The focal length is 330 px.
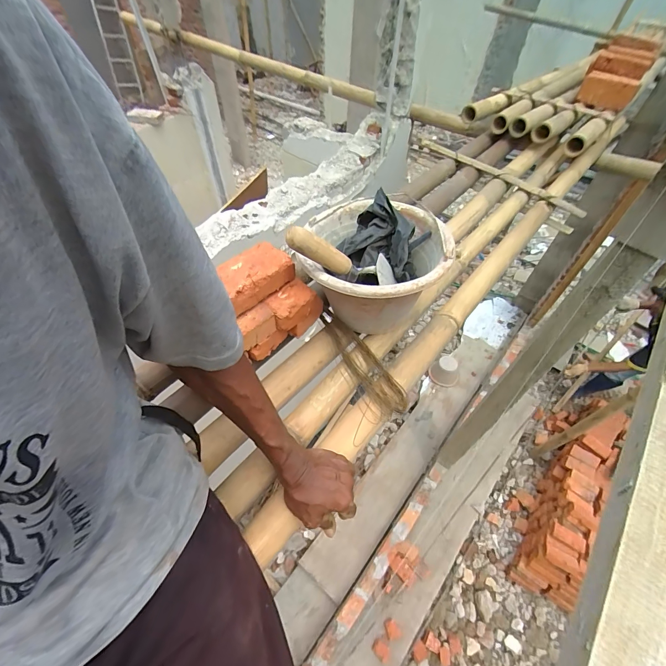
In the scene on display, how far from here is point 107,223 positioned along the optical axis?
0.17 metres

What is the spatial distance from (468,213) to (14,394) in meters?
0.94

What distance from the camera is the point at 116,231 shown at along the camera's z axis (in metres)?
0.17

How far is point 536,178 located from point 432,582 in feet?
7.98

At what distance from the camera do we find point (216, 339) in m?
0.30

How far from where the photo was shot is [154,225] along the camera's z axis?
0.21 metres

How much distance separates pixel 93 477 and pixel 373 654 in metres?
2.50

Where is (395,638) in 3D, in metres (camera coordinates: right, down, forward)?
(0.376, 1.842, 2.018)

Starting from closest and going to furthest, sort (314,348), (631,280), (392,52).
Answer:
(314,348) → (631,280) → (392,52)

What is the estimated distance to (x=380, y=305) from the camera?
0.53 metres

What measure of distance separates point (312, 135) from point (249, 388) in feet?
5.58

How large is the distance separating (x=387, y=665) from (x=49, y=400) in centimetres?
258.2

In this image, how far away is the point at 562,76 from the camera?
4.322ft

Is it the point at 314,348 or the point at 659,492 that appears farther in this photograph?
the point at 314,348

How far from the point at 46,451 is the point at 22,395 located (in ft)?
0.13

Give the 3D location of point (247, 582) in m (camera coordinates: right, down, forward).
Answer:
(-0.097, 0.283, 0.379)

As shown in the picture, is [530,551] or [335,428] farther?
[530,551]

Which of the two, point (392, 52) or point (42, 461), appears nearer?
point (42, 461)

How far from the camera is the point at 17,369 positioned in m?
0.16

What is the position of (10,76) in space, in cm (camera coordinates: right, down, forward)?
(-11.8, -9.4, 12.3)

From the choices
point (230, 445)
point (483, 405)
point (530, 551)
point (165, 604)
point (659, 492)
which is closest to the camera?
point (659, 492)

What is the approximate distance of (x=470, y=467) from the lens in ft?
7.58

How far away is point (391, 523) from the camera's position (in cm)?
219.8
